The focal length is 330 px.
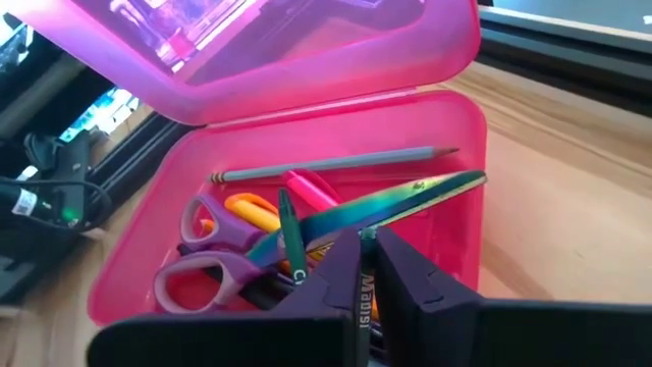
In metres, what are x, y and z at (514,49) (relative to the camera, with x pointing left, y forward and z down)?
(-0.099, 0.177, -0.074)

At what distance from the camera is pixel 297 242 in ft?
0.501

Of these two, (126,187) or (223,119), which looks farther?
(126,187)

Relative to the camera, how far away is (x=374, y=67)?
6.06 inches

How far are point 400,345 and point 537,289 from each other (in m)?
0.086

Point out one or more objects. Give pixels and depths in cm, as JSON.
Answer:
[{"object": "grey pencil", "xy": [336, 162], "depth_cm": 19.5}, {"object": "green pen", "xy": [292, 240], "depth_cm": 15.3}]

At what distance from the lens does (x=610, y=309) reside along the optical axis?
35mm

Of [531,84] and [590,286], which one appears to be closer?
[590,286]

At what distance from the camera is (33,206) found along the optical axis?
310 millimetres

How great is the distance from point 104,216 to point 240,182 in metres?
0.171

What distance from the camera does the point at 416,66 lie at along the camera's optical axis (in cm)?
14.7

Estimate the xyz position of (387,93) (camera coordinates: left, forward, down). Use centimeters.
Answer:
(-2.9, 16.8, -4.7)

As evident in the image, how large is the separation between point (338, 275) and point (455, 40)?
0.113 m

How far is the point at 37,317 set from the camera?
284mm

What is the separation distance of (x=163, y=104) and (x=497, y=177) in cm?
21.9

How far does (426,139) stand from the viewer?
0.547 ft

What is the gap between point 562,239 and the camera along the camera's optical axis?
0.131 metres

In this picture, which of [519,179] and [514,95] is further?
[514,95]
